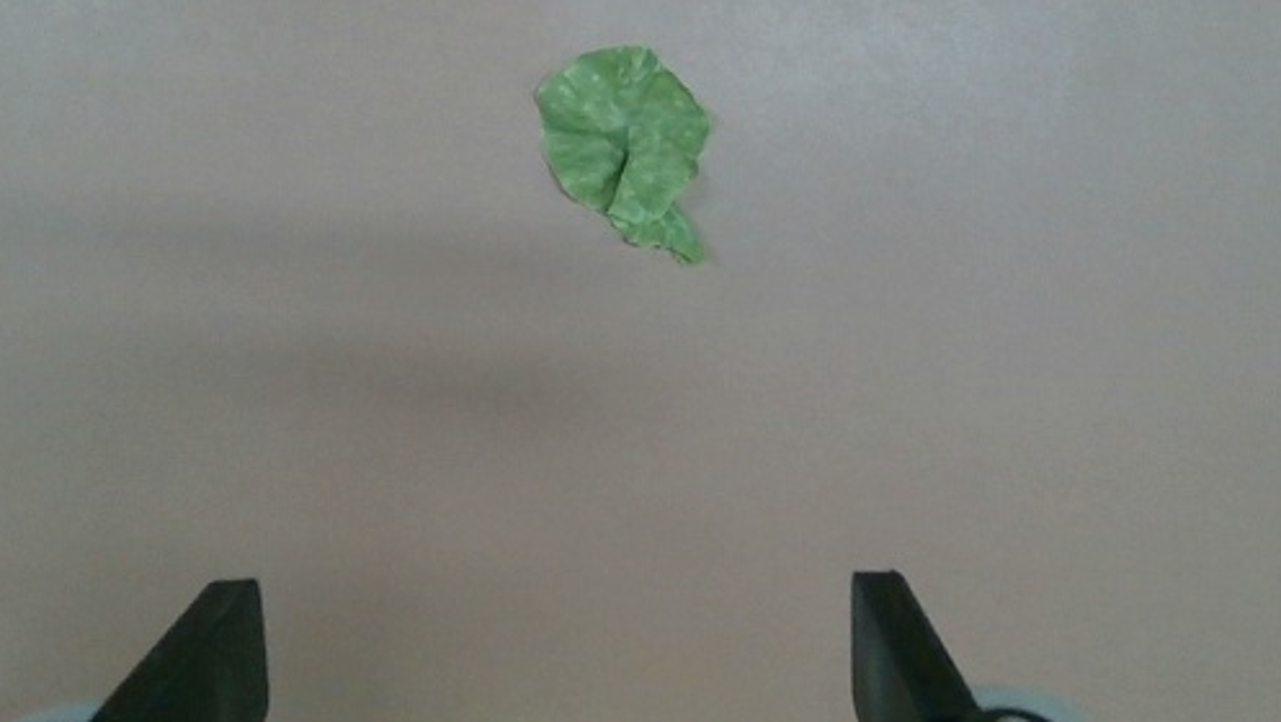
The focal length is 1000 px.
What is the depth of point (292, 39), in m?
0.632
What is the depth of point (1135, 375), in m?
0.634
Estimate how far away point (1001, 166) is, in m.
0.621
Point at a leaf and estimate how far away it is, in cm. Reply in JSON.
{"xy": [625, 130], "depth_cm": 62.7}
